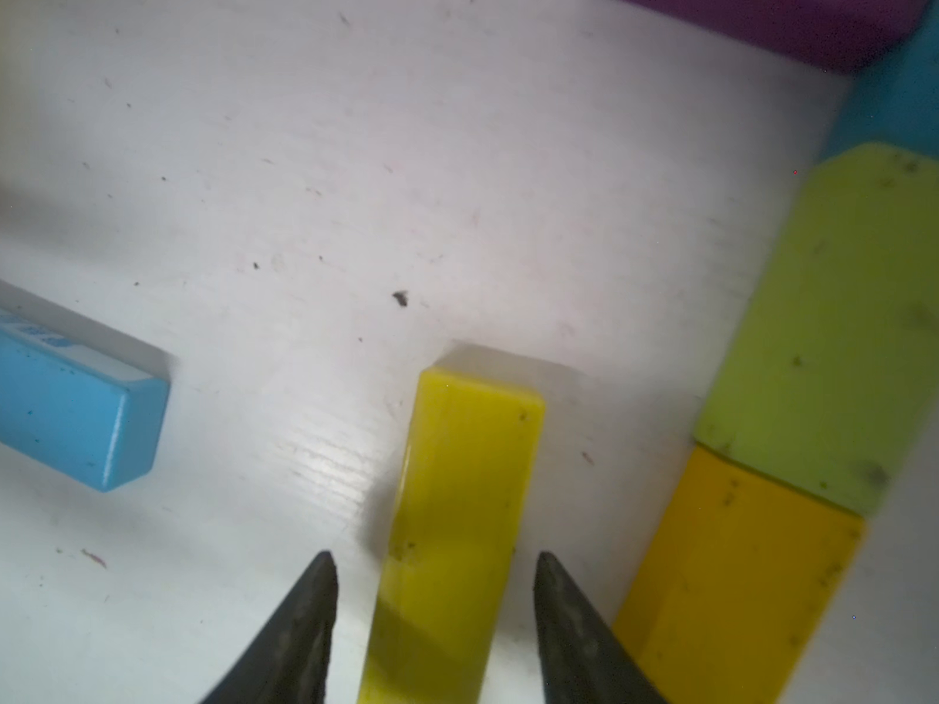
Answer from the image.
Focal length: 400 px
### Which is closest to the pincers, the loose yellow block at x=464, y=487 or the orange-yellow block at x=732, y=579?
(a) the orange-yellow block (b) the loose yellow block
(b) the loose yellow block

